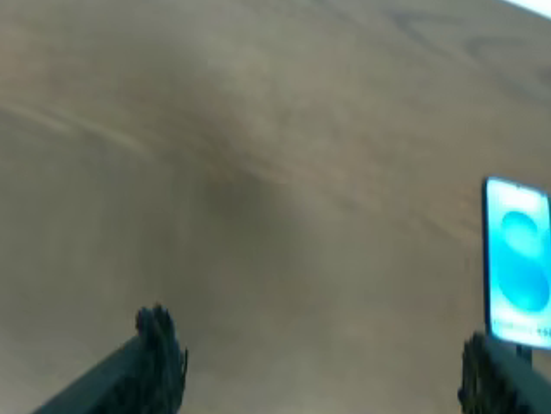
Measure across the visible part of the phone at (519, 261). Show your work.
Physical span ≈ 15.6 cm
Opposite edges: (515, 184), (524, 345)
Span in the image = √((524 - 515)² + (345 - 184)²) = 161 px
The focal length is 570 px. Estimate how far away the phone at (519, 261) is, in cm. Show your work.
Distance = focal length × physical span / span in the image = 570 × 15.6 / 161 = 55.2 cm
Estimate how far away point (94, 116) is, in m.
0.45
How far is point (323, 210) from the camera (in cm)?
48.6
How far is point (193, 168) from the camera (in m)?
0.46
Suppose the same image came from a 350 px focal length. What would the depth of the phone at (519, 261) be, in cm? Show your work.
Distance = focal length × physical span / span in the image = 350 × 15.6 / 161 = 33.9 cm
